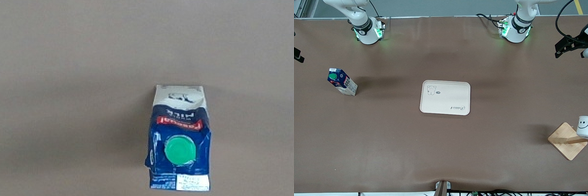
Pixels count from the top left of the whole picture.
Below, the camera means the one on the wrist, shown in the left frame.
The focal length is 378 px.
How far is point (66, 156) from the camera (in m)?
0.632
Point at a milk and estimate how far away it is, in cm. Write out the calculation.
Position in the image: (179, 141)
Opposite edges: (148, 137), (211, 138)
Apparent size = √((211 − 148)² + (138 − 137)²) = 63 px
Real size ≈ 7.3 cm
Distance from the camera = focal length × real size / apparent size = 378 × 7.3 / 63 = 43.8 cm
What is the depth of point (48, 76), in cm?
60.8
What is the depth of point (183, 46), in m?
0.590
